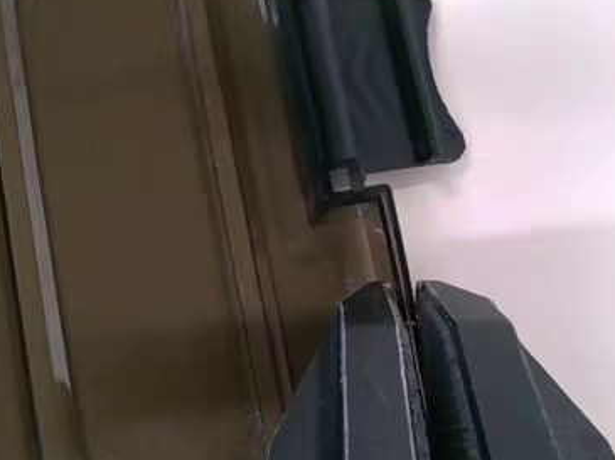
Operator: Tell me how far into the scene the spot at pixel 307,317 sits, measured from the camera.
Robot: Its depth is about 0.104 m.
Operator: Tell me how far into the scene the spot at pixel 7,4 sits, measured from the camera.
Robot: Its depth is about 0.111 m.
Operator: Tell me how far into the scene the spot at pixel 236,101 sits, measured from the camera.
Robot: Its depth is about 0.112 m.
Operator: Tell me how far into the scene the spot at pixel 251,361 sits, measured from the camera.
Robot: Its depth is about 0.101 m.
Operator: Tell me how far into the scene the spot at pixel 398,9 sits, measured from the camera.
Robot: Its depth is about 0.115 m.
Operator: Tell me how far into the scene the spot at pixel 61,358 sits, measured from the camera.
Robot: Its depth is about 0.097 m.
